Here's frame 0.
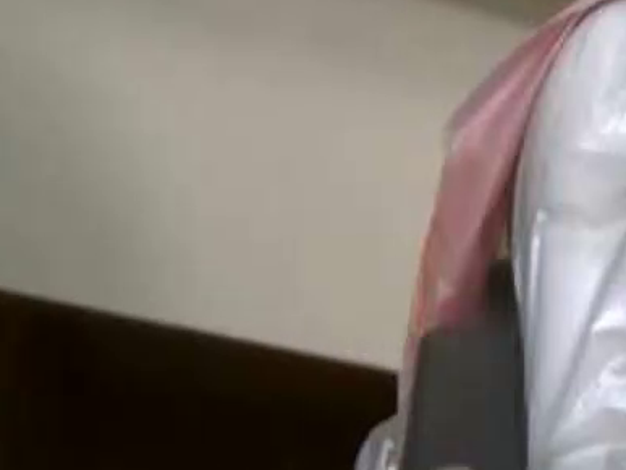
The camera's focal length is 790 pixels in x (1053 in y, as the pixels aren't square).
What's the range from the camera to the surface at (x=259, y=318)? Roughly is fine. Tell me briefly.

Estimated at 36 cm.

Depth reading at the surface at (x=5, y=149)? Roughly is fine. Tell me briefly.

Maybe 35 cm.

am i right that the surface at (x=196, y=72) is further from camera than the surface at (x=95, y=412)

no

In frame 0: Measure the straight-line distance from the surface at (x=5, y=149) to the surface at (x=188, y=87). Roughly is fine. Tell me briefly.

Estimated: 7 cm.

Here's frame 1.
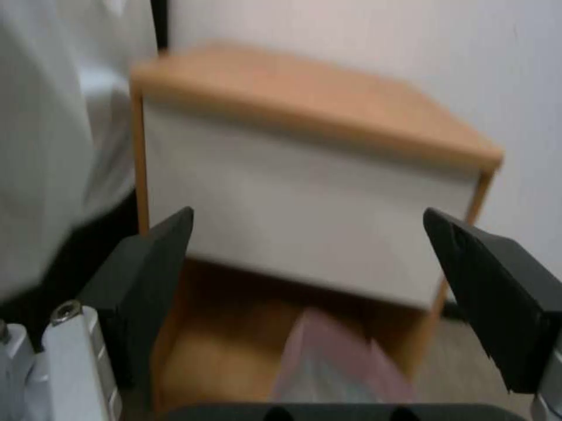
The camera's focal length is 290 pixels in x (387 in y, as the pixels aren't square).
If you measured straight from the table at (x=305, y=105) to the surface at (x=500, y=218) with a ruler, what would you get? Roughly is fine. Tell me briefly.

Close to 63 cm.

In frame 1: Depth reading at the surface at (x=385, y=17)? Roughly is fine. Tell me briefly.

54 cm from the camera.

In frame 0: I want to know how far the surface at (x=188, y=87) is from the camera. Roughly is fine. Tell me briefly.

About 33 cm from the camera.

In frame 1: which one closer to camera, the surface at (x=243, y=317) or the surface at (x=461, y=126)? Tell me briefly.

The surface at (x=461, y=126), by the look of it.

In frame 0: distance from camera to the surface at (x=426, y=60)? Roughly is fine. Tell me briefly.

Roughly 32 cm.

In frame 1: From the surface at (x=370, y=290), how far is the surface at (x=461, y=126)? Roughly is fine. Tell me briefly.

Best guess: 18 cm.

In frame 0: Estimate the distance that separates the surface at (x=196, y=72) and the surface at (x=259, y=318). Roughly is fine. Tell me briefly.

approx 8 cm

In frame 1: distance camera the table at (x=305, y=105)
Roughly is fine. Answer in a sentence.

Its depth is about 28 cm.

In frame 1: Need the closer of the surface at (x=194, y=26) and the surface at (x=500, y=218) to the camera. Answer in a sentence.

That's the surface at (x=194, y=26).

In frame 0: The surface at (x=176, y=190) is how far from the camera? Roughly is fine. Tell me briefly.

Close to 34 cm.

